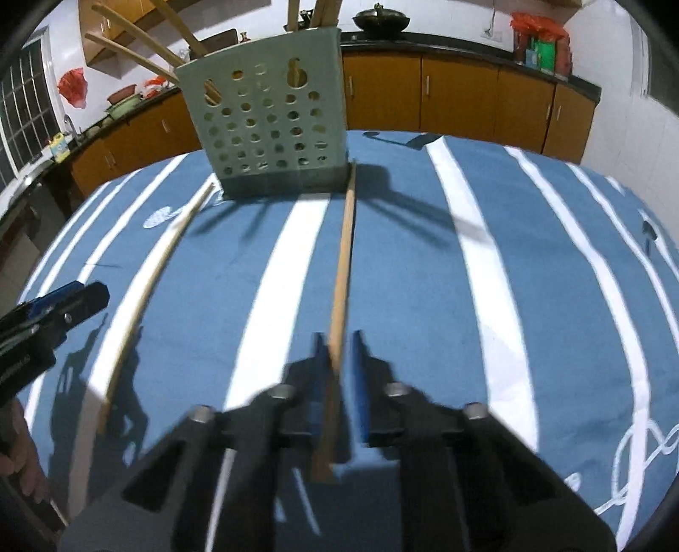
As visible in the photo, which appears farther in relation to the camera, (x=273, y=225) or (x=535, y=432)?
(x=273, y=225)

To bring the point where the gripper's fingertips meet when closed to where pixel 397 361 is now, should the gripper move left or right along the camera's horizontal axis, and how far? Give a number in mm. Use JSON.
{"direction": "right", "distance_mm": 28}

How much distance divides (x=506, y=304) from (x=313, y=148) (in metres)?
0.176

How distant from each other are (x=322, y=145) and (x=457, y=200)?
12.0 centimetres

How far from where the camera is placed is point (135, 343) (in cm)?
13.4

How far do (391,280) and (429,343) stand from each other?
44 millimetres

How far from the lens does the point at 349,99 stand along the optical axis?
1.062m

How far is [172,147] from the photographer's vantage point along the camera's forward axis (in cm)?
128.0

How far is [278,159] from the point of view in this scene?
0.196m

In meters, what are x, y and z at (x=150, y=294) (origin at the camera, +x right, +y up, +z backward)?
(-0.142, -0.013, -0.160)

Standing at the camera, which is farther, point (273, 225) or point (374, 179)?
point (374, 179)

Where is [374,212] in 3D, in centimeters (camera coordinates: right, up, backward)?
(2.8, 4.9, -19.2)

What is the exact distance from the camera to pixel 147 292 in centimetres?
15.8

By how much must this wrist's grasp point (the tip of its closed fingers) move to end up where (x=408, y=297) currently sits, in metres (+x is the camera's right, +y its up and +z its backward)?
(0.039, 0.025, -0.012)

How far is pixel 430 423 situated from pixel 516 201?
8.84 inches

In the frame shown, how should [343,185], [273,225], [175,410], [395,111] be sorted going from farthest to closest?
[395,111], [343,185], [273,225], [175,410]

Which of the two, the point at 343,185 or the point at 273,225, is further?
the point at 343,185

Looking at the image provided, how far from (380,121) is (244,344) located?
132.2 centimetres

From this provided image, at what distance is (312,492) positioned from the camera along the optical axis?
0.082 m

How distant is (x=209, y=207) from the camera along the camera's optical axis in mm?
223

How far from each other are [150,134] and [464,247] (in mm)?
1902

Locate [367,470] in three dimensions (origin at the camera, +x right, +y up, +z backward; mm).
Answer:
(13, -81, -87)

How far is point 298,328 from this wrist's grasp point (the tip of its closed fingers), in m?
0.024

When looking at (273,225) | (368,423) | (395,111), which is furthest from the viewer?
(395,111)

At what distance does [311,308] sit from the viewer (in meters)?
0.142

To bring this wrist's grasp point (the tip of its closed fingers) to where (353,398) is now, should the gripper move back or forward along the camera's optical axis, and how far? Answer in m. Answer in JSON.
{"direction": "back", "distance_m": 0.019}

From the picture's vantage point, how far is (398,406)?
7.1 cm
